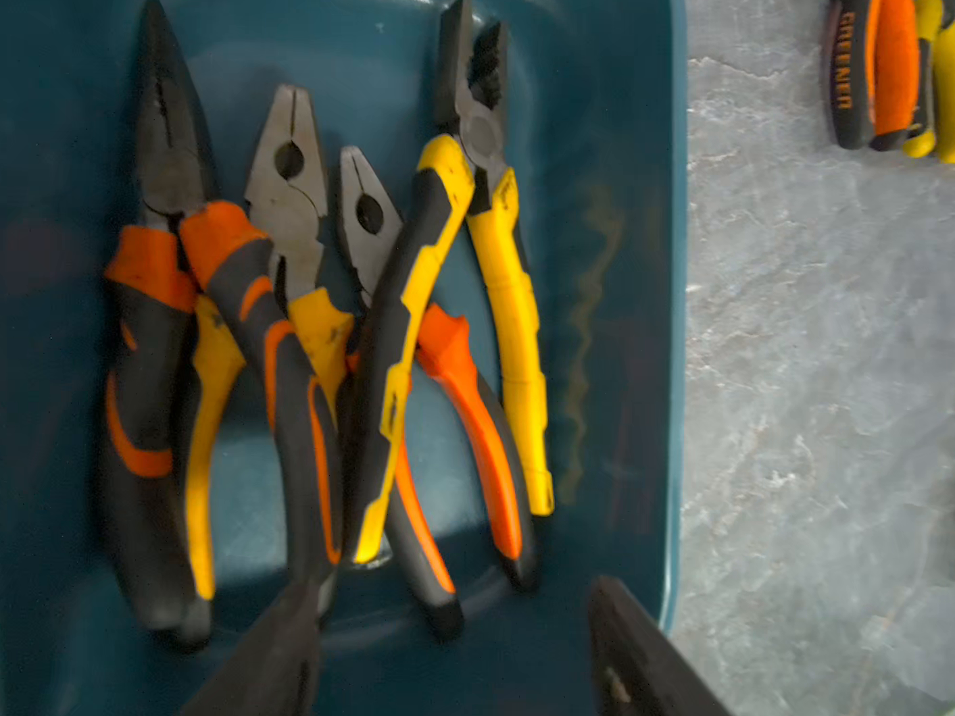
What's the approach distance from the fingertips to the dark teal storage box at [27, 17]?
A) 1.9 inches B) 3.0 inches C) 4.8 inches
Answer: A)
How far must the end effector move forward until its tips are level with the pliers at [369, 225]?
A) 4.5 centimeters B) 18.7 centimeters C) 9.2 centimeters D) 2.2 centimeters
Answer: C)
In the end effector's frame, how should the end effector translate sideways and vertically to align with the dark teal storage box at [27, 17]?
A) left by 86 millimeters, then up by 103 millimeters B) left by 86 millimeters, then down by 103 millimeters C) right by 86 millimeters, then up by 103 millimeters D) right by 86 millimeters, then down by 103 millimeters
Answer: A)
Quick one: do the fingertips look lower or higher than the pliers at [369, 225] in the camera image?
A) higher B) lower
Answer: B)
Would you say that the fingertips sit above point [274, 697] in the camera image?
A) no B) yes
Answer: B)
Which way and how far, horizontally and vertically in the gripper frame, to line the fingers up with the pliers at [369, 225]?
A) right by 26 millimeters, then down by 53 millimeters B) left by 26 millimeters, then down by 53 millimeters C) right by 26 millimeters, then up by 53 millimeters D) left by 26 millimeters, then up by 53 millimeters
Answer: D)
